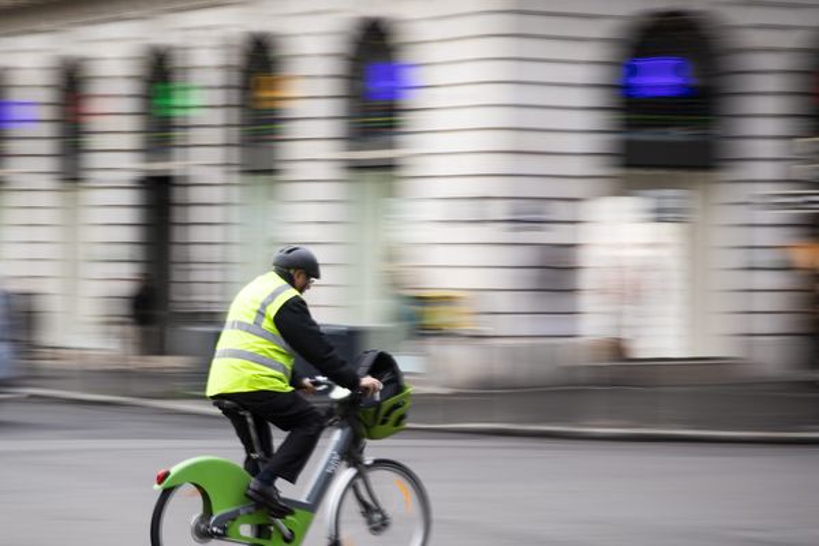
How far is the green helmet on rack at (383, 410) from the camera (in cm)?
1542.2
